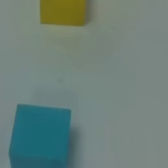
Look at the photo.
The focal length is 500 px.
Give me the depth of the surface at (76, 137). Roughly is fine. The camera is 389 millimetres from the surface at (76, 137).
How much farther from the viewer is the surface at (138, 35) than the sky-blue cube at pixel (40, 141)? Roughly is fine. The surface at (138, 35) is farther by 111 millimetres.
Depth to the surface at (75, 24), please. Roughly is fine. Somewhere near 453 millimetres.
